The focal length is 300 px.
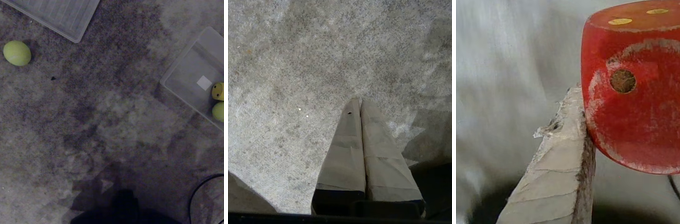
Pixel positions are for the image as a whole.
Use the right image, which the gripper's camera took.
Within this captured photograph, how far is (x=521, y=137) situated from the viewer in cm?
43.5

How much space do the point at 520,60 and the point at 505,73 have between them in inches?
1.12

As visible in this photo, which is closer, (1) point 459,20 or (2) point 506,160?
(1) point 459,20

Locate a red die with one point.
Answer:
(663, 83)

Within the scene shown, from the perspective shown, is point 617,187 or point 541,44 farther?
point 617,187

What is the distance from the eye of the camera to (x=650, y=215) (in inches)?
19.85

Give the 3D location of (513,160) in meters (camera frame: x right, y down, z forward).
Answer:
(-0.077, 0.073, 0.479)

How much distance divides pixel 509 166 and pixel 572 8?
0.291m

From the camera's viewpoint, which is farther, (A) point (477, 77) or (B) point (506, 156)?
(B) point (506, 156)

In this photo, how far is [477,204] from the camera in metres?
0.607

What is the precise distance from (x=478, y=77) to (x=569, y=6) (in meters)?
0.150

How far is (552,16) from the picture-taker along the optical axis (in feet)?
0.958

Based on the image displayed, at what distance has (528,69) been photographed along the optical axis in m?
0.347

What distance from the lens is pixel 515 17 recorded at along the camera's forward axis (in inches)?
12.02

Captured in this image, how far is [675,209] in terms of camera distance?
47.8 cm

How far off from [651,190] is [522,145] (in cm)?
20.4

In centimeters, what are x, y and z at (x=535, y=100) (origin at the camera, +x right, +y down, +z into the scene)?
(-3.7, -1.3, 37.7)

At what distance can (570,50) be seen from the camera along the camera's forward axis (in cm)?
31.4
